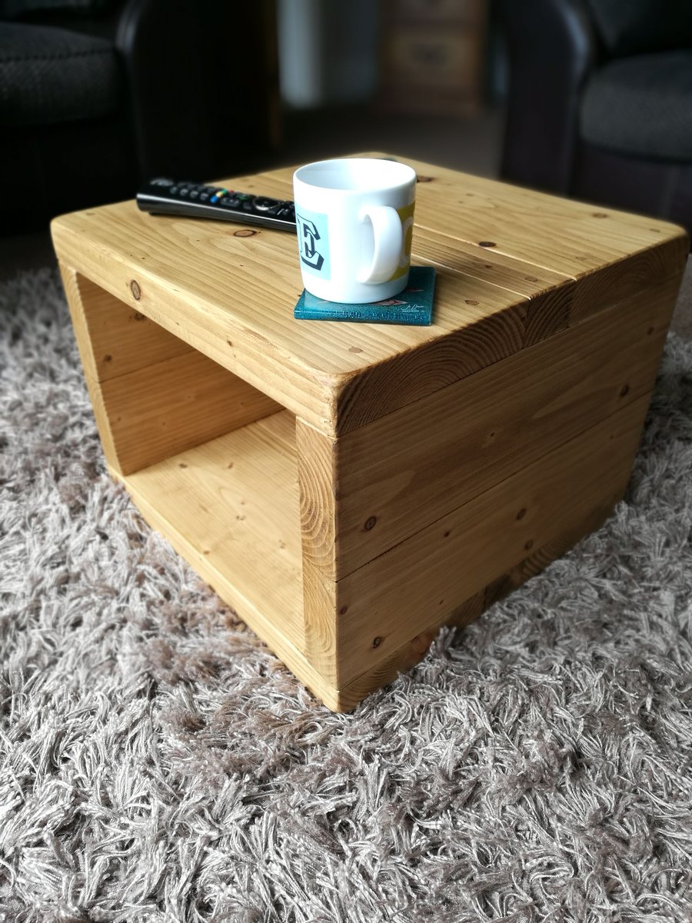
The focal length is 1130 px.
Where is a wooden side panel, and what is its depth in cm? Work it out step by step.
Position in the image: (492, 426)
Opposite edges: (340, 518), (672, 308)
Span in pixels = sqrt((672 - 340)**2 + (518 - 308)**2) = 393 px
Real span ~ 28.5 cm
Distance = focal length * real span / span in pixels = 1130 * 28.5 / 393 = 81.9 cm
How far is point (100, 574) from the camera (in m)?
0.997
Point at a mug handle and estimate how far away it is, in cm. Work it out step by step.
Position in the image: (383, 243)
Opposite edges: (381, 281), (384, 204)
Span in pixels = sqrt((384 - 381)**2 + (281 - 204)**2) = 77 px
Real span ~ 4.9 cm
Distance = focal length * real span / span in pixels = 1130 * 4.9 / 77 = 71.9 cm
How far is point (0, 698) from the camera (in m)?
0.875
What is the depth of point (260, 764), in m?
0.824
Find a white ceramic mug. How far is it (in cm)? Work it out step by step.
Position in the image: (354, 227)
Opposite edges: (354, 157), (354, 303)
Span in pixels = 303 - 157 = 146 px
Real span ~ 9.5 cm
Distance = focal length * real span / span in pixels = 1130 * 9.5 / 146 = 73.5 cm
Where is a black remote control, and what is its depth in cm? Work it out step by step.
Position in the image: (216, 204)
Opposite edges: (138, 193), (294, 215)
Span in pixels = sqrt((294 - 138)**2 + (215 - 193)**2) = 158 px
Real span ~ 12.9 cm
Distance = focal length * real span / span in pixels = 1130 * 12.9 / 158 = 92.3 cm
